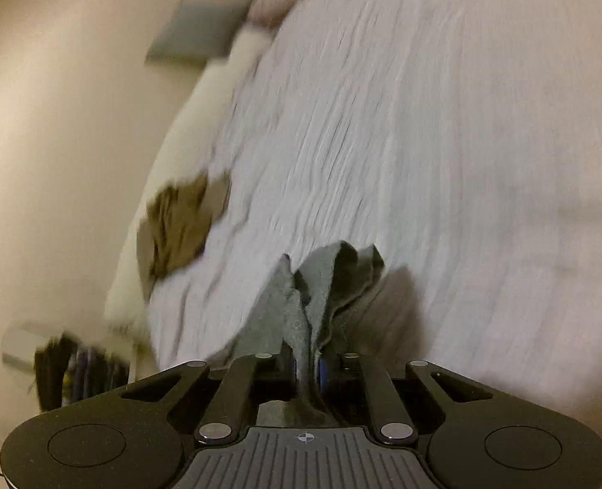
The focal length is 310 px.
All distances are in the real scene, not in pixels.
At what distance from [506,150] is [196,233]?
2.287 feet

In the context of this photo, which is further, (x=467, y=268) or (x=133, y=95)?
(x=133, y=95)

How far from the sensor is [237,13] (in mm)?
1213

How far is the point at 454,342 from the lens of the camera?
0.549 ft

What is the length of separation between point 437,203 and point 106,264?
4.546 ft

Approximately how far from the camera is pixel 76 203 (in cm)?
111.5

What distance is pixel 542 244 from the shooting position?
136 mm

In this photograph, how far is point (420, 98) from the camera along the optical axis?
10.28 inches

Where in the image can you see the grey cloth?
(327, 287)

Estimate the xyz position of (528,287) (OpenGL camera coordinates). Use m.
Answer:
(0.128, -0.022, -0.138)

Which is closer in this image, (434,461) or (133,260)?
(434,461)

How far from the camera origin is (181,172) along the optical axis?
46.09 inches

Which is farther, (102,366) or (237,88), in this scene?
(237,88)

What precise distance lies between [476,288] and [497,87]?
0.162 meters

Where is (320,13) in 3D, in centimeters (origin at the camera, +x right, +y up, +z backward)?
(4.8, 66.5, -69.6)

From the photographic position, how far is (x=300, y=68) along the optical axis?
2.060 feet

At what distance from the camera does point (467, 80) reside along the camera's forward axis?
0.698ft

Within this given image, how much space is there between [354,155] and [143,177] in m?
1.234
